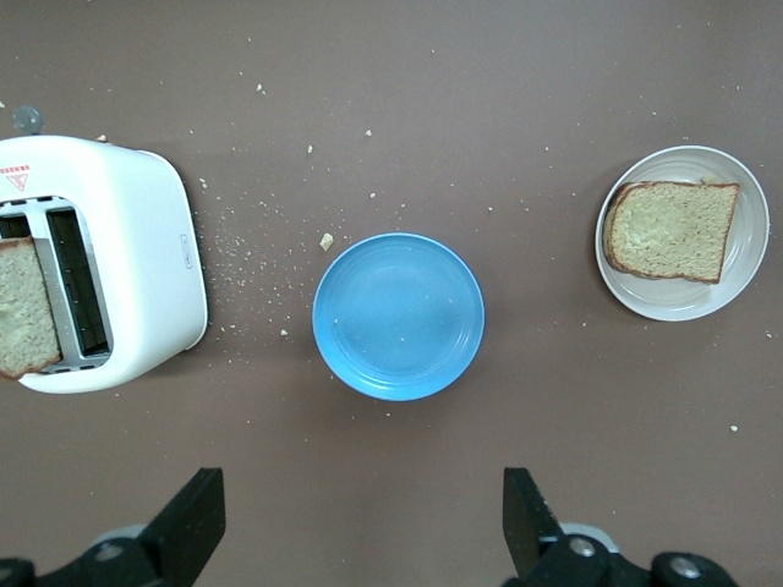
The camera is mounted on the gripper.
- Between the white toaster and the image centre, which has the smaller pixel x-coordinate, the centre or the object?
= the object
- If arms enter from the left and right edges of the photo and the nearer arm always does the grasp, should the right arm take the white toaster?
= no
